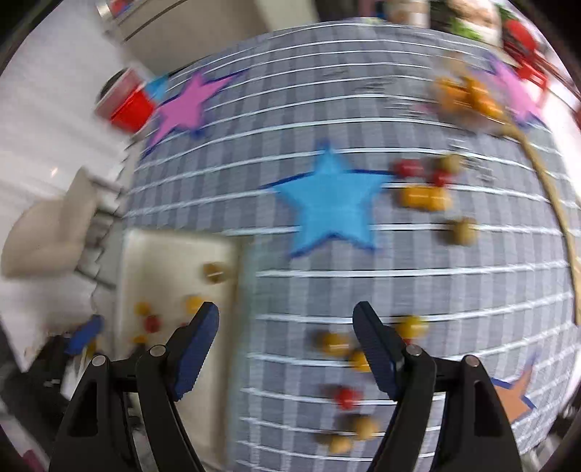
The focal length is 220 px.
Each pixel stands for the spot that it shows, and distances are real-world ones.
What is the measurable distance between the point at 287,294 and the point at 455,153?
0.241m

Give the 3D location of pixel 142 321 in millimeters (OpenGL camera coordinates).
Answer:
(-200, -103, -256)

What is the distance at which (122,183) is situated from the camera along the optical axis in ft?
4.019

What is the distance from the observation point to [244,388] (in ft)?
0.668

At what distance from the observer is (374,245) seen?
19.3 centimetres

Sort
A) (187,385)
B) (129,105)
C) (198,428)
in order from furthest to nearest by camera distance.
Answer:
(129,105) > (198,428) > (187,385)

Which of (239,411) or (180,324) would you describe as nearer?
(239,411)

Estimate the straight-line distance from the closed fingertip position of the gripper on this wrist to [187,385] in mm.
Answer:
76

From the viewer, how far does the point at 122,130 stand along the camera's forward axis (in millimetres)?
1158

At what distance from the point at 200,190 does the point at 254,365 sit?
21.6 centimetres

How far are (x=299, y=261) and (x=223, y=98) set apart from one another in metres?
0.286

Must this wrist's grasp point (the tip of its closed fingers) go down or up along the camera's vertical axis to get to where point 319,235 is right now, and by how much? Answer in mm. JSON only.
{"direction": "up", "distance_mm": 48}

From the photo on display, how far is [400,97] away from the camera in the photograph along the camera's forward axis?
205 mm

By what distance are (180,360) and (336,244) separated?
0.548 feet

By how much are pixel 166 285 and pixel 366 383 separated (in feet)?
0.828

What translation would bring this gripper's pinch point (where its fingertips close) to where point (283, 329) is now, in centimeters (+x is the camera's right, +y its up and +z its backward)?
(-0.3, -4.2, -7.5)

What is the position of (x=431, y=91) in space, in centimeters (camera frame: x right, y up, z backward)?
(19.4, 20.7, -19.3)

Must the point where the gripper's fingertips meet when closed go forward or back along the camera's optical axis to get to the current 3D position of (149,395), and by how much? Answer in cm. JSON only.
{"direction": "back", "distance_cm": 8.0}

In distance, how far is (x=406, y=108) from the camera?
7.92 inches

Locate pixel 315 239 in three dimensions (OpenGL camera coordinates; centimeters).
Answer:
(2.8, 0.8, -21.0)

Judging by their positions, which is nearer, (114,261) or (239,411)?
(239,411)

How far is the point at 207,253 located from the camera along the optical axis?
0.791ft

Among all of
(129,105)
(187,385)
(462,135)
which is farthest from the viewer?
(129,105)

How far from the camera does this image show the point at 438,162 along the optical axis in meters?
0.171

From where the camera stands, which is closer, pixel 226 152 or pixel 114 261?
pixel 226 152

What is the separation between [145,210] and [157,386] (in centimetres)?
31.3

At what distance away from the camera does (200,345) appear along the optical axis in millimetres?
84
